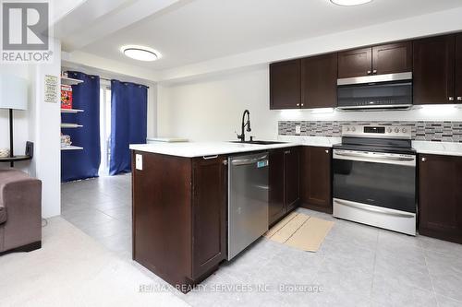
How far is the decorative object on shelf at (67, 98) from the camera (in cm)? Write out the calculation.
Opposite edges: (66, 84), (66, 109)
Actual span: about 40.4 cm
Span in the image = 109 - 84 = 25 px
Focal length: about 240 px
Distance from the camera = focal length * actual span / span in the image = 240 * 40.4 / 25 = 387.8 cm
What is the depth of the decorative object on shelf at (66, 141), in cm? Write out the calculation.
Opposite edges: (65, 134), (65, 147)
Actual span: about 22.2 cm
Span in the image = 147 - 134 = 13 px
Distance from the camera = focal length * actual span / span in the image = 240 * 22.2 / 13 = 409.8 cm
